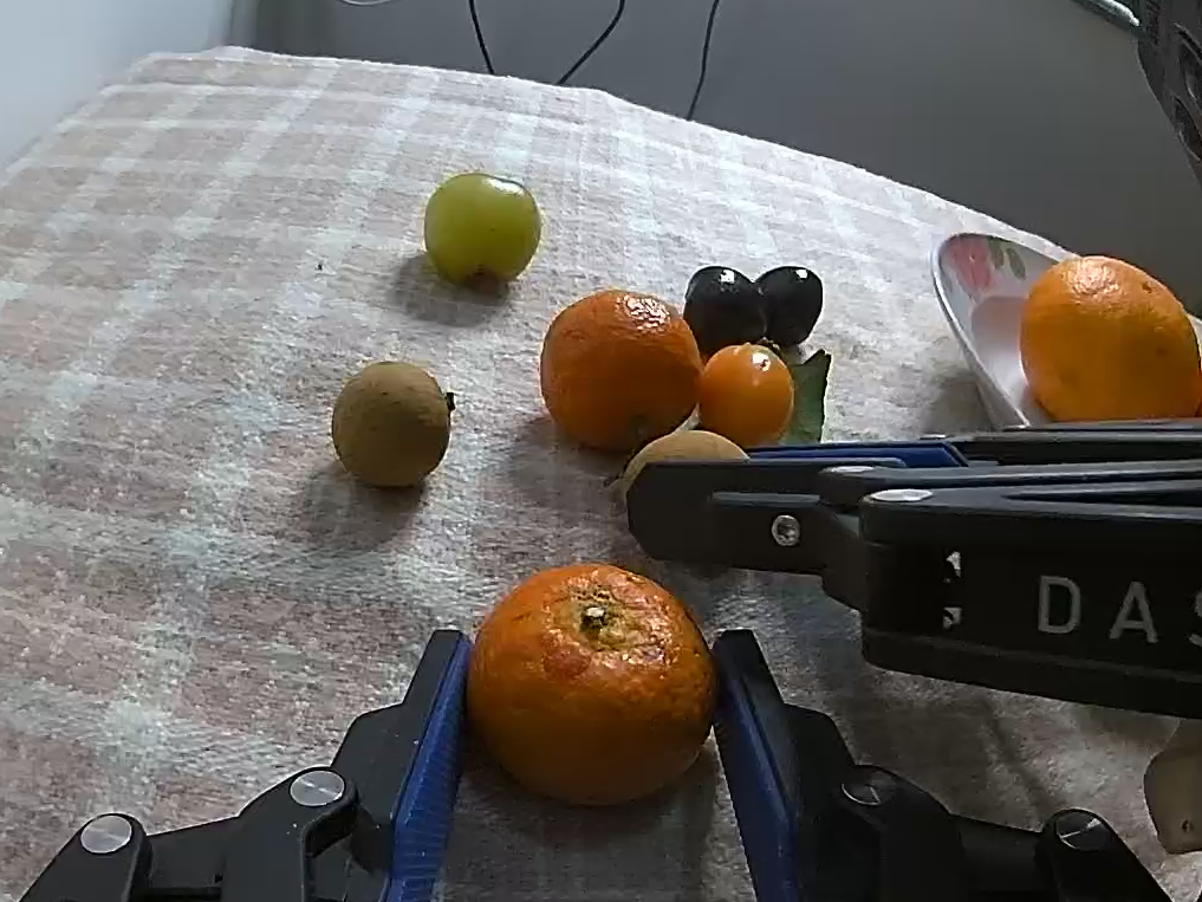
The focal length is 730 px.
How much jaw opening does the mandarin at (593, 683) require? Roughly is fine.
4 cm
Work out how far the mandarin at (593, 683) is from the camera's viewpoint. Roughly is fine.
9 cm
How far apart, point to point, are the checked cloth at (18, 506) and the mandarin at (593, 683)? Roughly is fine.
12 cm
